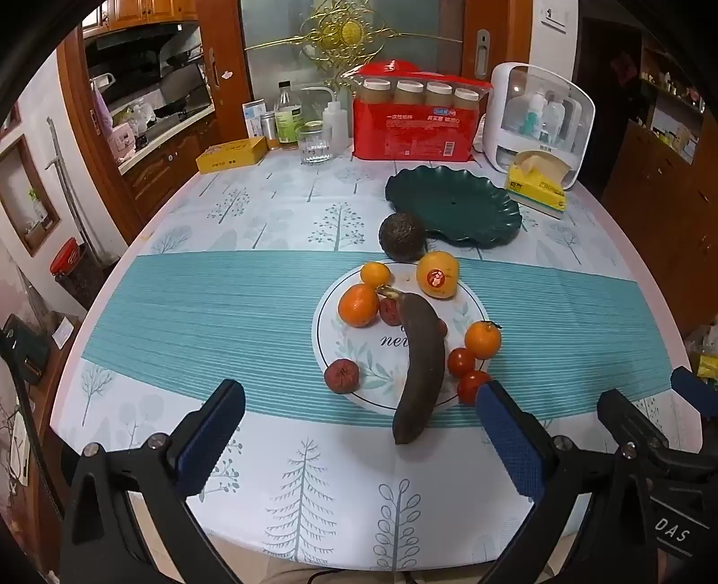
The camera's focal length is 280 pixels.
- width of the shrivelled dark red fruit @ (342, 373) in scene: 32mm
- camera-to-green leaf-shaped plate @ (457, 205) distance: 440mm
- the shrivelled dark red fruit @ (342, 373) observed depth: 243mm
